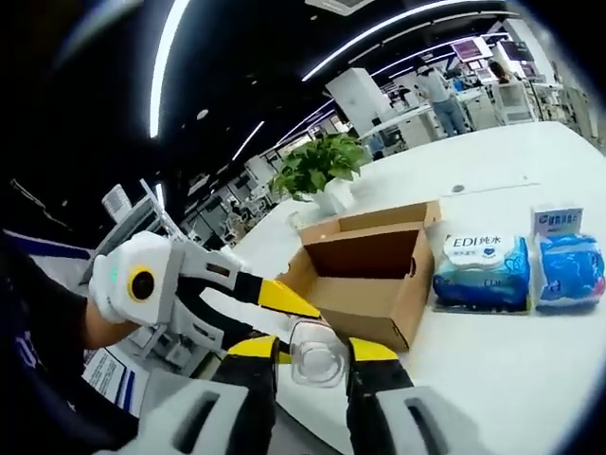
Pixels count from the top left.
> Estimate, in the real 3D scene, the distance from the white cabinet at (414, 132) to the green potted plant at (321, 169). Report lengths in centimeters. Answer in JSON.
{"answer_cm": 277.0}
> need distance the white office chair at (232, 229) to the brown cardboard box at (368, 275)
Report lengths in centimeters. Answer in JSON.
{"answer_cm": 534.3}
